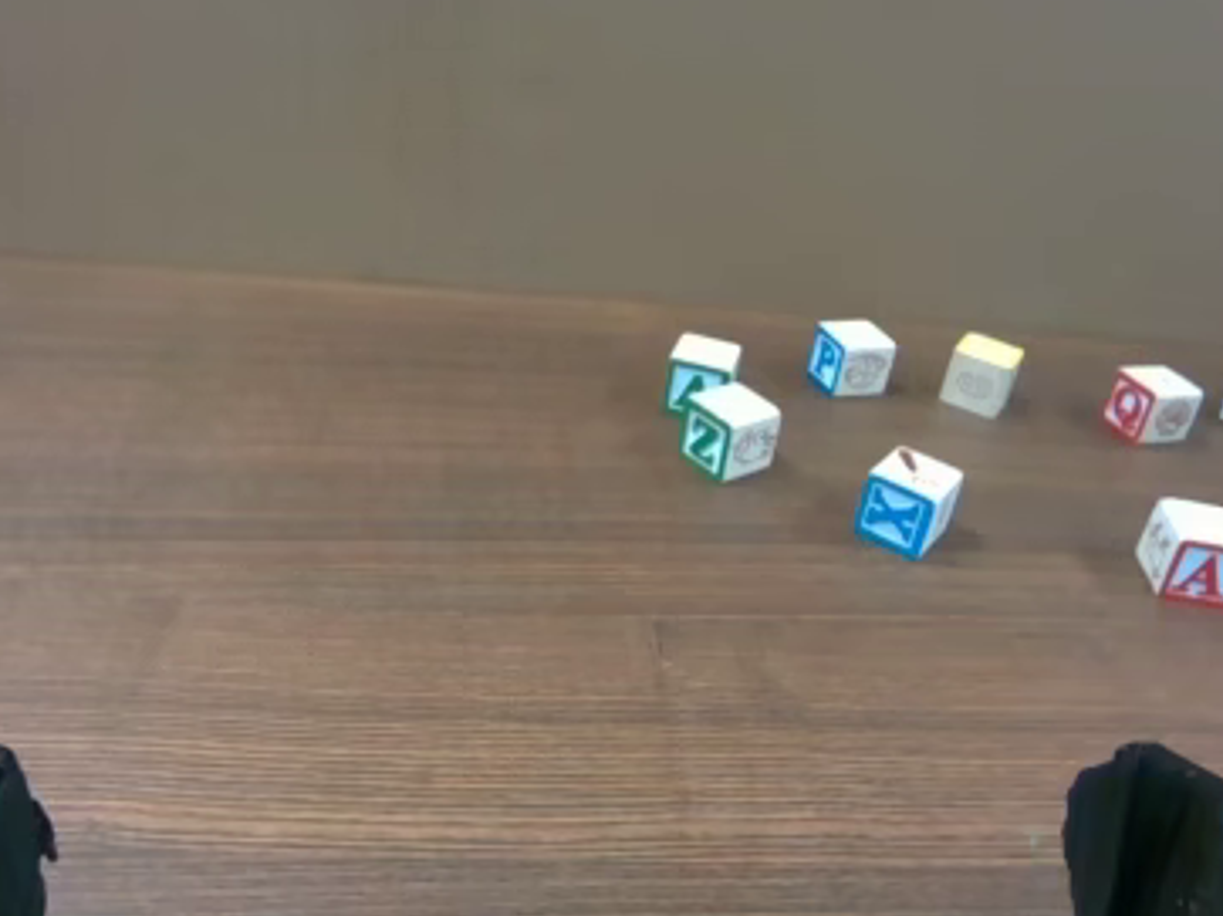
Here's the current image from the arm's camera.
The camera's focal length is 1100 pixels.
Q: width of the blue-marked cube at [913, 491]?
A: 3.5 cm
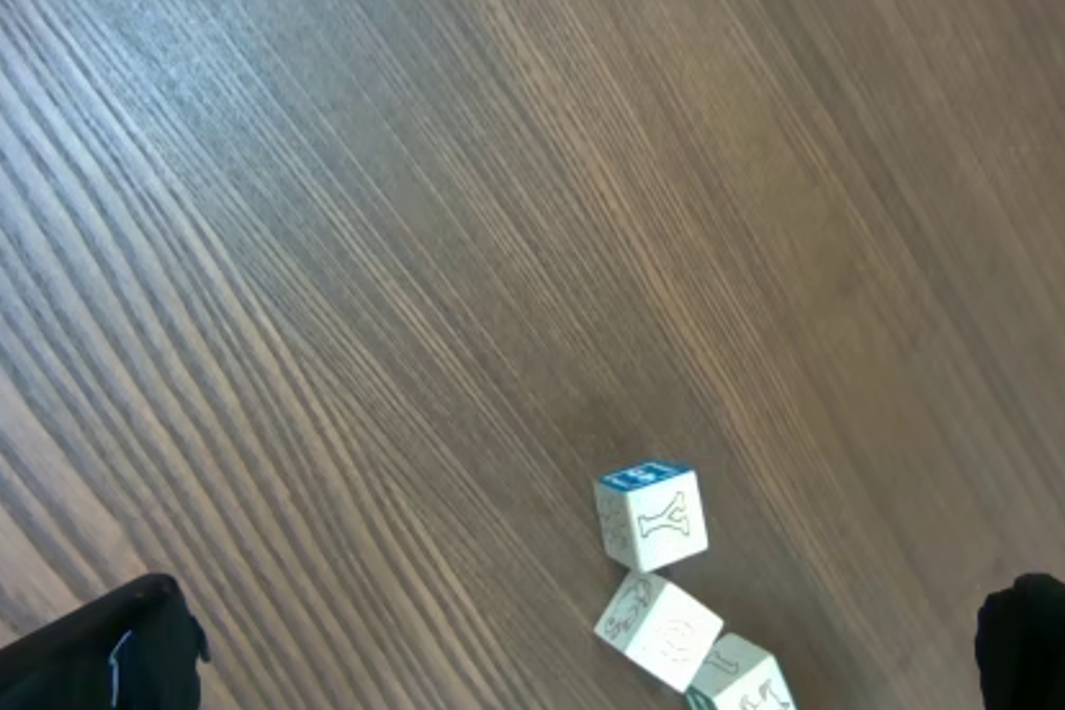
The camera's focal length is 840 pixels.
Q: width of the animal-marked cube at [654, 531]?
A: 3.7 cm
